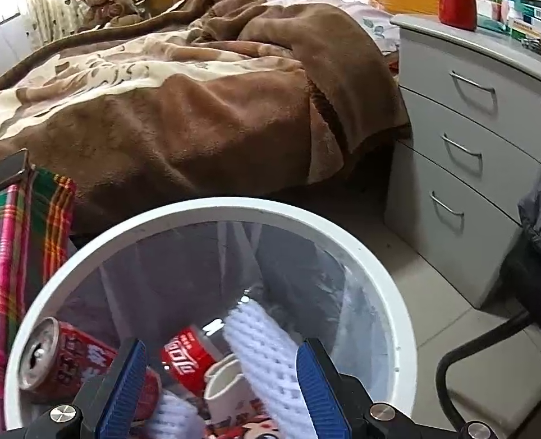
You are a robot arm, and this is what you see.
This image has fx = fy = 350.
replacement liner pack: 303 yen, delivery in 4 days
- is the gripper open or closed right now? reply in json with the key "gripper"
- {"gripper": "open"}
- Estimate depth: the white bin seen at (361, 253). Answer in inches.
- 8.1 inches
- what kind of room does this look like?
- a bedroom, beside a bed
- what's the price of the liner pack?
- 303 yen
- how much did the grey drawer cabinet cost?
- i can't tell what the cabinet cost from a photo.
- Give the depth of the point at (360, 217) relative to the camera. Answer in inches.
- 39.1 inches
